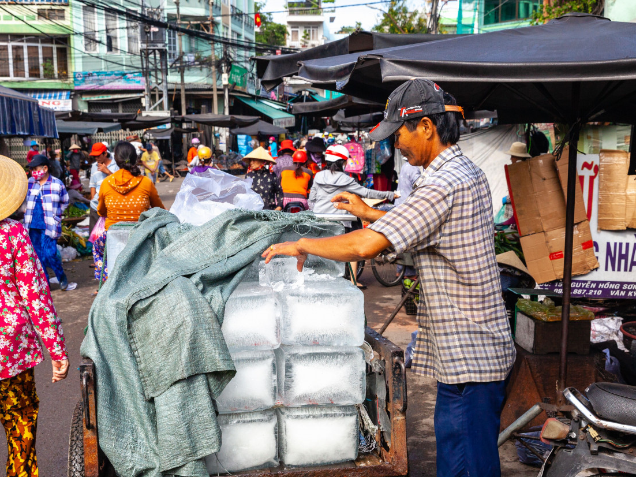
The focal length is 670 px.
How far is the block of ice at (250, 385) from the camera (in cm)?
285.9
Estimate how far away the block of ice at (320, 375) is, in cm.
291.0
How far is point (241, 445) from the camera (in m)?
2.873
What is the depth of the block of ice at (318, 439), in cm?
292.6
